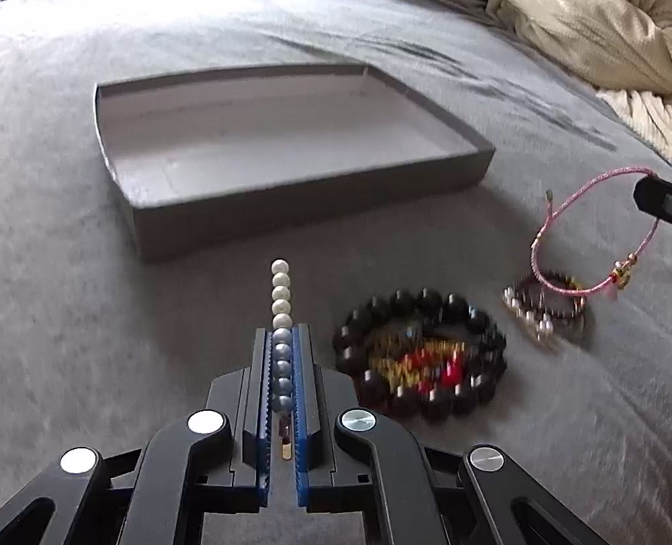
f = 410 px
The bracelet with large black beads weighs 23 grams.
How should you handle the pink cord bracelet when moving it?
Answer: Grip the cord gently and lift it slowly so its small charms don't snag or get pulled off.
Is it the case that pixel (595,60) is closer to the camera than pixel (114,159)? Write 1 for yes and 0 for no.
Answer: 0
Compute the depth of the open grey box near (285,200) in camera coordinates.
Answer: 0.228 m from the camera.
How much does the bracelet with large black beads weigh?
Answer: 23 grams
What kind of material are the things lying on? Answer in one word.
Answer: Fabric
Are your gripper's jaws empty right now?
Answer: No, they're holding something beaded.
